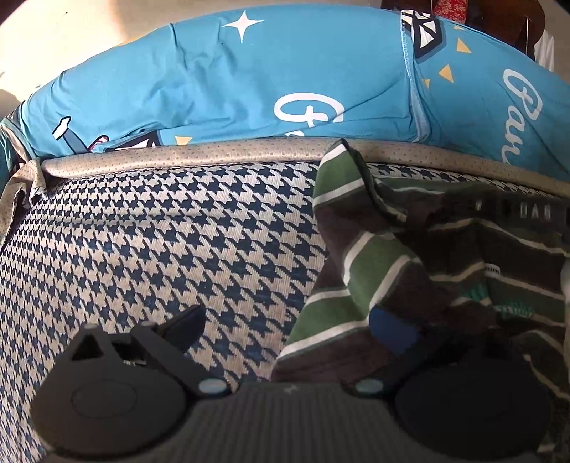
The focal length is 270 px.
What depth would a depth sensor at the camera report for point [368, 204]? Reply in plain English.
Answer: 7.3 inches.
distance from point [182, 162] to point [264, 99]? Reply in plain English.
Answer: I'd say 4.7 inches.
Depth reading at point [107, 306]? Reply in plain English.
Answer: Estimated at 7.7 inches.
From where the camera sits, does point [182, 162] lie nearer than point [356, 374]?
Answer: No.
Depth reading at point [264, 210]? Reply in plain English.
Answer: 9.5 inches, roughly.
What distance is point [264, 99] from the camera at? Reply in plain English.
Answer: 10.4 inches, roughly.
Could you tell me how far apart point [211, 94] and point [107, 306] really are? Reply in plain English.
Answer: The distance is about 10.0 inches.
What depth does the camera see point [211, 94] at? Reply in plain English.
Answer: It's 10.4 inches away.
